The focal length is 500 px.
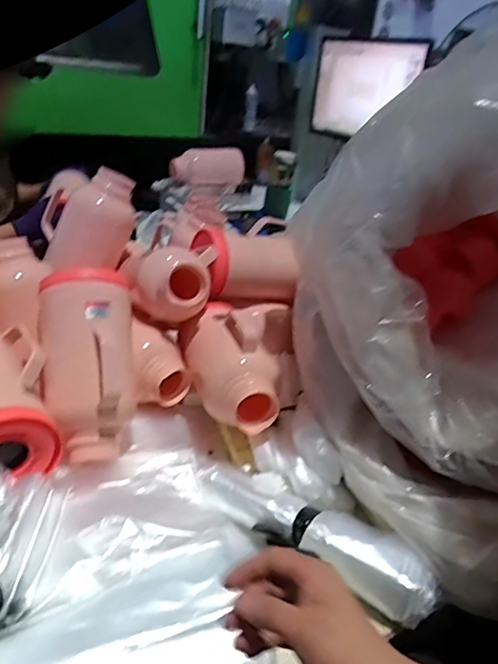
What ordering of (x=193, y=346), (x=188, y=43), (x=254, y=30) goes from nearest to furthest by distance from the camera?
(x=193, y=346), (x=254, y=30), (x=188, y=43)

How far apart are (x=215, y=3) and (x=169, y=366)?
1731mm

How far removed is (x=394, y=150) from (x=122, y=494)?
52.8cm

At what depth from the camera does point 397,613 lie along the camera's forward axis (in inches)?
22.71

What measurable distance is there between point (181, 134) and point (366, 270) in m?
1.715

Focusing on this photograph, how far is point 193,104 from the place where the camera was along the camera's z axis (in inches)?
79.62

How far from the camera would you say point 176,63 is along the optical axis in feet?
6.340

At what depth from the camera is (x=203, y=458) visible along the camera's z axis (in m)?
0.790

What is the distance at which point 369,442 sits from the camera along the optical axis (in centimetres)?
71.6

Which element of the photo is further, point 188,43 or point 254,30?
point 188,43

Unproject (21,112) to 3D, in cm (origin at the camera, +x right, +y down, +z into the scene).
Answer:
(-58.5, -56.3, 127.7)

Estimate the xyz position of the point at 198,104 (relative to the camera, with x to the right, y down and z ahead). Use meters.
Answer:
(-0.209, -0.930, 2.031)

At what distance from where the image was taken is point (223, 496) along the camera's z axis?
0.679m

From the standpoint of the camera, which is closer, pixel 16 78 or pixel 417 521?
pixel 417 521

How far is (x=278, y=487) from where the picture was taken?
2.280 feet

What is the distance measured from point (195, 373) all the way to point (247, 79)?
198.7 centimetres

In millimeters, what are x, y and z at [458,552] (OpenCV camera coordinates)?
(253, 267, 601)

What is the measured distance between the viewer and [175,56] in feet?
6.277

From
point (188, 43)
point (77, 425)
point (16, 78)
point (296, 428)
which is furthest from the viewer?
point (188, 43)

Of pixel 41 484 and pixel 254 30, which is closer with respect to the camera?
pixel 41 484

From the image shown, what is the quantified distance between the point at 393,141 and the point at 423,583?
509 millimetres

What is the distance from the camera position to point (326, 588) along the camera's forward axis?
0.370 m

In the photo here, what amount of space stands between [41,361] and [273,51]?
1722 millimetres
